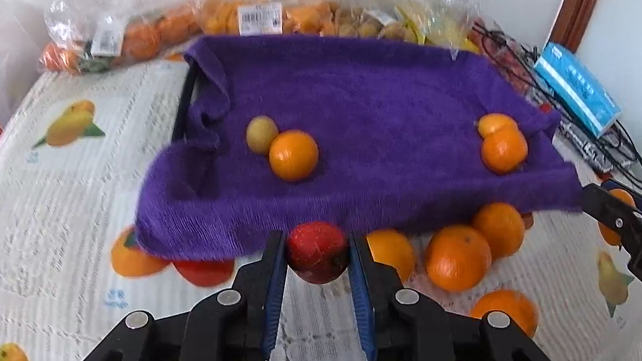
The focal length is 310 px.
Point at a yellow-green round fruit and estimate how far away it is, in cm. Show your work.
Location: (261, 131)
Opposite edges: (252, 150), (269, 117)
Apparent span = sqrt((269 - 252)^2 + (150 - 117)^2) = 37 px
True span ≈ 2.6 cm
Depth = focal length * true span / apparent span = 310 * 2.6 / 37 = 21.8 cm
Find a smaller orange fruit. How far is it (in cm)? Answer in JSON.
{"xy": [510, 302], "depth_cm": 12.8}
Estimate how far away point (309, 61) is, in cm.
31.0
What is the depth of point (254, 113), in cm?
25.2
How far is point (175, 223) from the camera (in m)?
0.146
